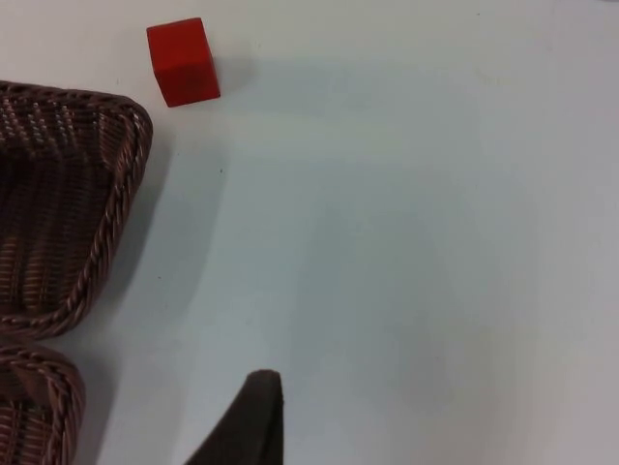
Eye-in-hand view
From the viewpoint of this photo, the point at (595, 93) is 522 mm away.
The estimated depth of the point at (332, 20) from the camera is 572 mm.
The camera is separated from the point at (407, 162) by 501 mm.
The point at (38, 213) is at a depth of 477 mm.
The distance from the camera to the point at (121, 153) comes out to 456 mm.
